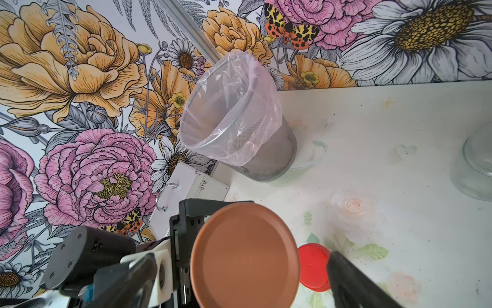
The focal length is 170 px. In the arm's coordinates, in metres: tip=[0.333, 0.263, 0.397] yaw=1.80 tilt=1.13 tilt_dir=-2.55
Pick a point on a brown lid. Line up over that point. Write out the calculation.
Brown lid: pixel (245, 267)
Spot straight below the gripper: (282, 263)
Offset right in the picture ≈ -0.022 m
Offset up in the picture ≈ -0.003 m
Picture right, in the arm's axes = (cos(yaw), sin(yaw)) = (cos(1.80), sin(1.80)) = (-0.227, 0.974)
Picture up, in the arm's axes = (-sin(yaw), cos(yaw)) = (-0.974, -0.227)
Move = offset right × picture right + offset up × picture up = -0.022 × (-0.227, 0.974) + (-0.003) × (-0.974, -0.227) = (0.008, -0.021) m
Goal = tip + move = (0.333, 0.263) + (0.008, -0.021) = (0.341, 0.242) m
Length of the move = √(0.008² + (-0.021)²) = 0.022 m
Lined up before moving (within 0.02 m)? 0.022 ≥ 0.02, so no
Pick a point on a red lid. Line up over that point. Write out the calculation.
Red lid: pixel (313, 252)
Spot straight below the gripper: (282, 263)
Offset right in the picture ≈ -0.040 m (as if seen from straight overhead; perspective puts the point's pixel right of the landing spot)
Offset up in the picture ≈ 0.024 m
Picture right, in the arm's axes = (cos(yaw), sin(yaw)) = (cos(1.80), sin(1.80)) = (-0.227, 0.974)
Picture up, in the arm's axes = (-sin(yaw), cos(yaw)) = (-0.974, -0.227)
Move = offset right × picture right + offset up × picture up = -0.040 × (-0.227, 0.974) + 0.024 × (-0.974, -0.227) = (-0.014, -0.044) m
Goal = tip + move = (0.333, 0.263) + (-0.014, -0.044) = (0.319, 0.219) m
Length of the move = √((-0.014)² + (-0.044)²) = 0.046 m
Lined up before moving (within 0.02 m)? 0.046 ≥ 0.02, so no
